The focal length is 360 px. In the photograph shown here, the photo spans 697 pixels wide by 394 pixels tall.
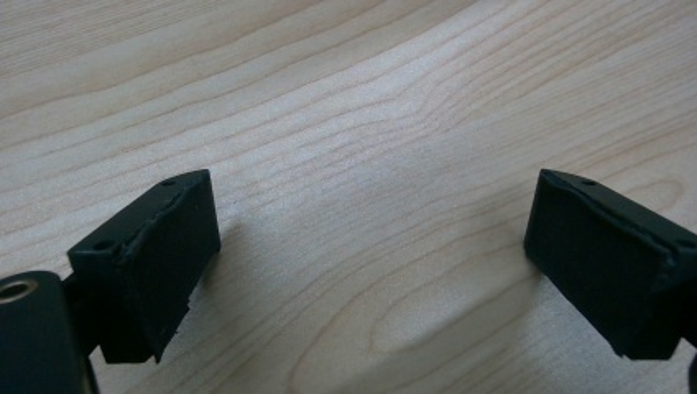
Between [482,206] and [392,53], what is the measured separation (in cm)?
6.5

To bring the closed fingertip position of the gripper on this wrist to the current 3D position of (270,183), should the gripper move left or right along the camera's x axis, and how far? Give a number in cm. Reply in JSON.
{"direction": "left", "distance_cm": 3.4}

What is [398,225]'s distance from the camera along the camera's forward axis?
10.6cm

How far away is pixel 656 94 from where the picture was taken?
0.127 metres

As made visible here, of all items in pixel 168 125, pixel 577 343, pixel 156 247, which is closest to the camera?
pixel 156 247

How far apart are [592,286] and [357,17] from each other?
0.119 metres

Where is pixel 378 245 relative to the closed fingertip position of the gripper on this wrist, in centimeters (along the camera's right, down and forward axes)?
(-0.1, 1.2, -0.8)

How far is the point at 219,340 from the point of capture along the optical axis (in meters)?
0.093

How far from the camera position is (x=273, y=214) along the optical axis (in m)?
0.107

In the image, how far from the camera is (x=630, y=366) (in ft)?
0.301

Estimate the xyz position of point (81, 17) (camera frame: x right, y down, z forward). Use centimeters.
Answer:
(-10.1, -6.8, 13.4)

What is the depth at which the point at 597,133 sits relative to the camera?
120 millimetres

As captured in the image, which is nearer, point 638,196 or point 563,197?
point 563,197

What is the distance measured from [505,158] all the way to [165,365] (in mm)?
115

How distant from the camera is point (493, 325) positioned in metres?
0.095

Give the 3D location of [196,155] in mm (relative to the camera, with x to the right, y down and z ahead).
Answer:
(-49, -13, 113)

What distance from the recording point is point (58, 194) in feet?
0.352

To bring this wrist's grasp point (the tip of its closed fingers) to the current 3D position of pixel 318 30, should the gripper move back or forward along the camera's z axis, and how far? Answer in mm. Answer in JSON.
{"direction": "forward", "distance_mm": 23}

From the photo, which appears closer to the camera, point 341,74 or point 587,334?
point 587,334

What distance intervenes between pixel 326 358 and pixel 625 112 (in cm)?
12.9

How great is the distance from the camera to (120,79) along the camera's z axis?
124mm

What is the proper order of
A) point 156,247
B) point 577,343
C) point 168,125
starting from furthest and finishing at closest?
point 168,125 > point 577,343 > point 156,247

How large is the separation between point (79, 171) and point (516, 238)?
135mm

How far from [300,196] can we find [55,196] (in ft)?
0.243

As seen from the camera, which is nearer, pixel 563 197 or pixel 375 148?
pixel 563 197

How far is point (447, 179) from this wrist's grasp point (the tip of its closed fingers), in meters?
0.023

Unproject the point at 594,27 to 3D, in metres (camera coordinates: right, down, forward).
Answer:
(0.096, -0.067, 0.139)
